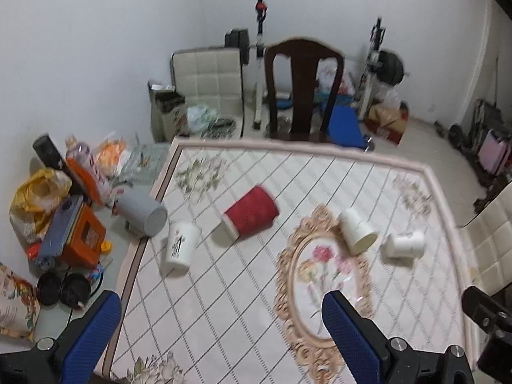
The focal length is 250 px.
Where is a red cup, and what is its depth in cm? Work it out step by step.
Position in the image: (254, 211)
Edge pixels: (229, 233), (272, 197)
Apparent size = √((272 - 229)² + (233 - 197)²) = 56 px
Real size ≈ 11.4 cm
Distance = focal length × real size / apparent size = 250 × 11.4 / 56 = 50.9 cm
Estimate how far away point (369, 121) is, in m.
1.760
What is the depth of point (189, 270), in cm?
49.3
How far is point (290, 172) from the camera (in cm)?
62.8
